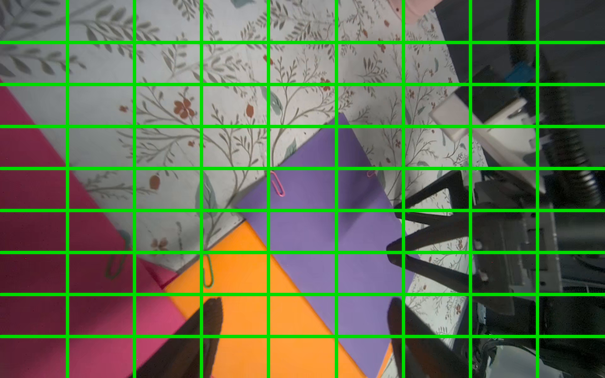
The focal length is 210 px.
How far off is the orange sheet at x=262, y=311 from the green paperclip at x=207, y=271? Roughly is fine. about 5 cm
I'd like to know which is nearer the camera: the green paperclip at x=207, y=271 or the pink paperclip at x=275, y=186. the green paperclip
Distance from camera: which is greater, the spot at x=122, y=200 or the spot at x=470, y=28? the spot at x=470, y=28
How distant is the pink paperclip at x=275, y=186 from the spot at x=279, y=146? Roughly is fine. about 3 cm
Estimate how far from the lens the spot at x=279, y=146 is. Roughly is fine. about 19 cm
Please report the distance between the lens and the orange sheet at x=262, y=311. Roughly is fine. about 16 cm
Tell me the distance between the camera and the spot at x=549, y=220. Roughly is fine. about 14 cm
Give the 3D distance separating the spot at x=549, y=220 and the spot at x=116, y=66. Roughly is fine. about 29 cm
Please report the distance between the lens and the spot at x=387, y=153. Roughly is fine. about 27 cm
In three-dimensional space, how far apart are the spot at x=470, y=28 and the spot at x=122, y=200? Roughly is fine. about 60 cm
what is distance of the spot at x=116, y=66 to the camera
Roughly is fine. about 13 cm
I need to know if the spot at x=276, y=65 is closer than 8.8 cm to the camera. no
